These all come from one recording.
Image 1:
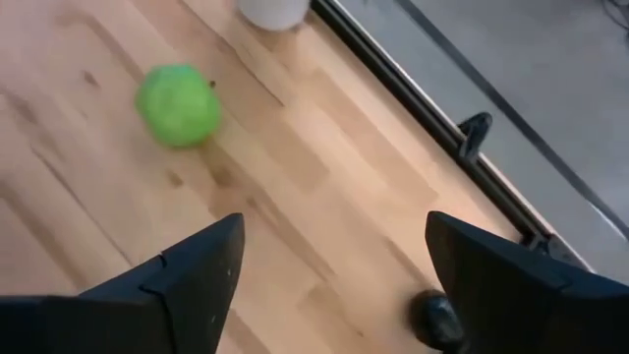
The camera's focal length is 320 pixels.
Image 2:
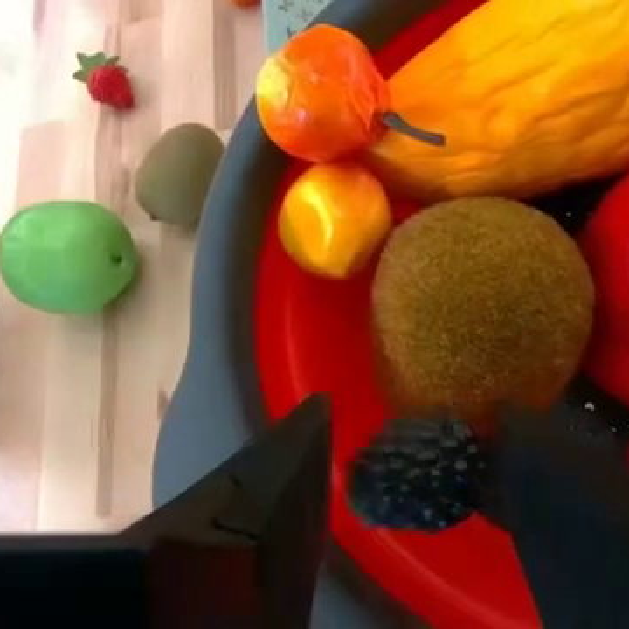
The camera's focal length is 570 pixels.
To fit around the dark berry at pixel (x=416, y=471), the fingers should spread 1.0 in.
